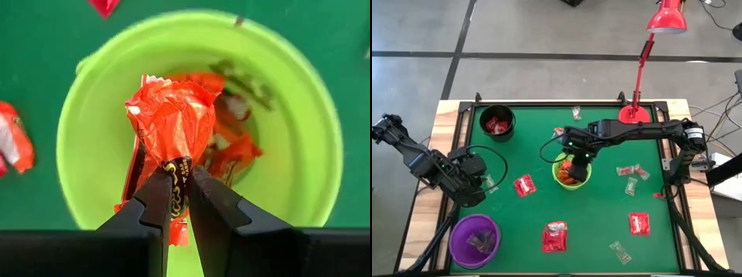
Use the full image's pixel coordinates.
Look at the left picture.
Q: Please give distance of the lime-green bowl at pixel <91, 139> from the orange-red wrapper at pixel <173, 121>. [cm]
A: Approximately 7.8 cm.
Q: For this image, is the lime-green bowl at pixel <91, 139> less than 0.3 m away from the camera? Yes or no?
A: Yes.
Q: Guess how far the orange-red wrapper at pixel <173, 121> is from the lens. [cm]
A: Somewhere near 10.7 cm.
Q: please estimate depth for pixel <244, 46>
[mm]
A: That's 136 mm.
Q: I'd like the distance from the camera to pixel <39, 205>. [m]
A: Around 0.272 m.
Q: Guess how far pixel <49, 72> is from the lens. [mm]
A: Its depth is about 259 mm.
